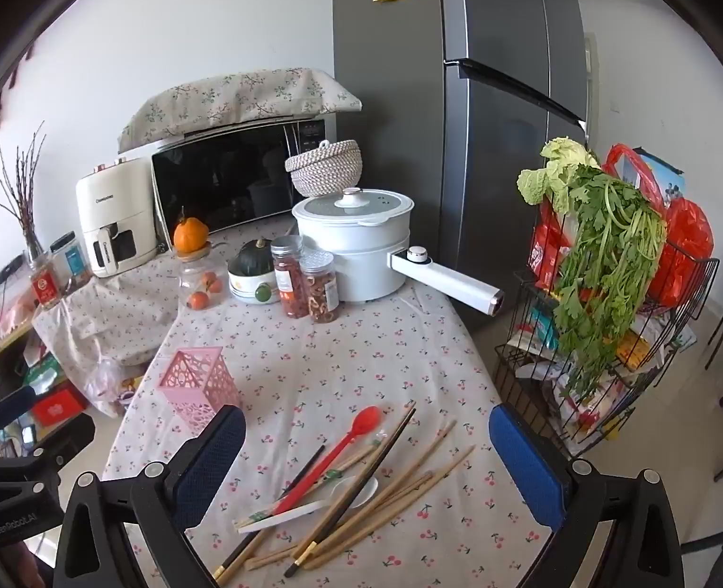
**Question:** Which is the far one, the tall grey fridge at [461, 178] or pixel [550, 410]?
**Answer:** The tall grey fridge at [461, 178].

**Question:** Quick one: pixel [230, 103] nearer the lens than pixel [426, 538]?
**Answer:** No.

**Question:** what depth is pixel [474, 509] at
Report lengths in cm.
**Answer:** 23.1 centimeters.

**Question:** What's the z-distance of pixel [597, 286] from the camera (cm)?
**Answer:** 23.9 centimeters.

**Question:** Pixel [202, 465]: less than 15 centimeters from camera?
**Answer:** Yes.

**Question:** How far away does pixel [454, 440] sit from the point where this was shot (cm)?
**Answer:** 31.4 centimeters.

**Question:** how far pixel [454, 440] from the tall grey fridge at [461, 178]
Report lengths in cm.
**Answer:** 54.0 centimeters.

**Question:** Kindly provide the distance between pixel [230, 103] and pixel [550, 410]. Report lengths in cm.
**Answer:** 92.6 centimeters.

